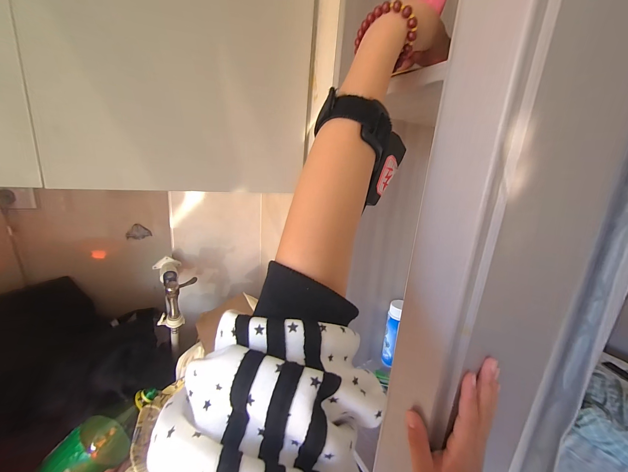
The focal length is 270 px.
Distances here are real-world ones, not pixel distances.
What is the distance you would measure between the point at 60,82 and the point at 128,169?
0.373 ft

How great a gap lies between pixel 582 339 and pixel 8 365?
125.0cm

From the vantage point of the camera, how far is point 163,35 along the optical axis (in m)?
0.344

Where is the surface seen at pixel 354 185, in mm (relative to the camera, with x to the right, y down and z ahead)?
(29, -35, 188)

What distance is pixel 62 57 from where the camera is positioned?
28.4cm

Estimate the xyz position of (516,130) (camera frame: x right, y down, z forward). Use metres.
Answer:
(0.157, -0.081, 0.206)

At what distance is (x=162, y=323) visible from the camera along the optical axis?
22.70 inches

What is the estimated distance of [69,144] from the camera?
1.078 ft

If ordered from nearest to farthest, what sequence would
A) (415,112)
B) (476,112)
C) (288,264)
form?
(288,264) < (476,112) < (415,112)

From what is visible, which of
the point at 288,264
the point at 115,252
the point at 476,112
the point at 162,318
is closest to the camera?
the point at 288,264

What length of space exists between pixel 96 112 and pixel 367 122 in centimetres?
33.8

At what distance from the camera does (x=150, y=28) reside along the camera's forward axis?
0.333 m

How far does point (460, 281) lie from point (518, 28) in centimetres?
19.3

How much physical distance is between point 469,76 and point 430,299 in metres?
0.199

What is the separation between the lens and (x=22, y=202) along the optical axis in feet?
2.155

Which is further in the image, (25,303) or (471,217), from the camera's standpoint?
(25,303)

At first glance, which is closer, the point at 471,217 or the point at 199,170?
the point at 471,217

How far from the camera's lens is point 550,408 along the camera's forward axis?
51.1 cm

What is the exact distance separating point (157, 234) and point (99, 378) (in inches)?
43.56

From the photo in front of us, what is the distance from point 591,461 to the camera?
112.8 cm

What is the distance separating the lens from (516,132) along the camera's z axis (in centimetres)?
20.6

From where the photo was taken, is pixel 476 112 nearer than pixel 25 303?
Yes

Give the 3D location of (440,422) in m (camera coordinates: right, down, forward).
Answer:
(0.132, 0.195, 0.277)
